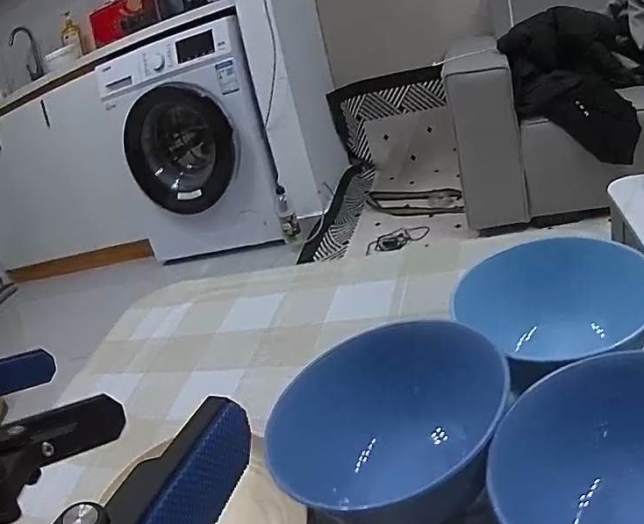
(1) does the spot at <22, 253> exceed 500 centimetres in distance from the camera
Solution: No.
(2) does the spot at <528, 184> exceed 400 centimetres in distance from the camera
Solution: No.
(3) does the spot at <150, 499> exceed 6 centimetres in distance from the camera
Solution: Yes.
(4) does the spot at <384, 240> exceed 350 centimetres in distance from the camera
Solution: No.
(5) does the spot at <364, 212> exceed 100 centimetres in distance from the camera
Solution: Yes.
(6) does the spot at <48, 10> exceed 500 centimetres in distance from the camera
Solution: No.
